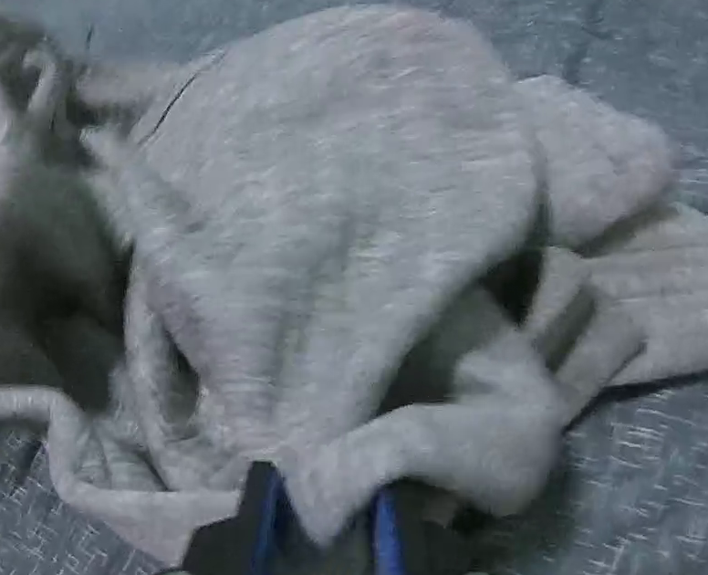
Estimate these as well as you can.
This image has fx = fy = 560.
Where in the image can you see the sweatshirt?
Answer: [327, 186]
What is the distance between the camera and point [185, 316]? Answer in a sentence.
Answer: From the lens, point [185, 316] is about 15.1 cm away.
